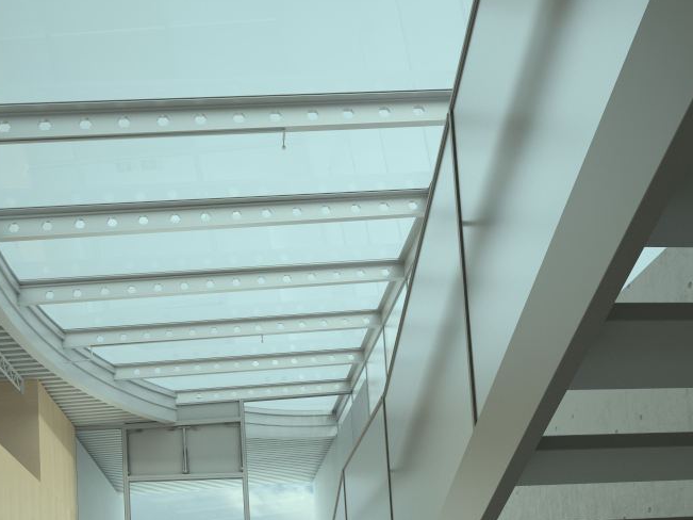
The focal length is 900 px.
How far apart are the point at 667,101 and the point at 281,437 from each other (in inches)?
575

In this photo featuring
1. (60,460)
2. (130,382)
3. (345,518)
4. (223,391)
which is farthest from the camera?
(223,391)

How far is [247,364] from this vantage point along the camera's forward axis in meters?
14.4

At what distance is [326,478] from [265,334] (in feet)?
12.6

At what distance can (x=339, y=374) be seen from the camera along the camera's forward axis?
15904 millimetres

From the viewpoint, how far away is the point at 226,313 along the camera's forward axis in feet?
41.2

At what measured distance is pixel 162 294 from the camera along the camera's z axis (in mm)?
11046

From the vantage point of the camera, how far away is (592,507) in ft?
17.8

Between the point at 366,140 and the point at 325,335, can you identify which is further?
the point at 325,335

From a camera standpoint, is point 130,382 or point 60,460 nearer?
point 60,460

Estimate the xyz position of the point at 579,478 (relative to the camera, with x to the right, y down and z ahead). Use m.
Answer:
(0.71, 0.63, 2.68)

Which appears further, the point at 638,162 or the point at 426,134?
the point at 426,134

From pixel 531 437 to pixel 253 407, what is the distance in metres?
14.0

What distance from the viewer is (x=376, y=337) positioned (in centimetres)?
1353

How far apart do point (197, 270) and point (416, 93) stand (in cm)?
390

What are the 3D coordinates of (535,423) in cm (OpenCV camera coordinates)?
(44, 36, 207)

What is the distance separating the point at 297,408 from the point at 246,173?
294 inches

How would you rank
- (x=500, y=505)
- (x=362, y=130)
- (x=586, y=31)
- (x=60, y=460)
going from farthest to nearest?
(x=60, y=460)
(x=362, y=130)
(x=500, y=505)
(x=586, y=31)

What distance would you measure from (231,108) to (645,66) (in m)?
6.73

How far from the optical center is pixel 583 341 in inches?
73.2

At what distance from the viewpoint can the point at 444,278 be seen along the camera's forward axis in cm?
300

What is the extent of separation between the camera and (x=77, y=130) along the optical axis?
25.9 ft

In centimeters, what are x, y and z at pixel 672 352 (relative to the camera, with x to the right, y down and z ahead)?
(75, 20, 212)
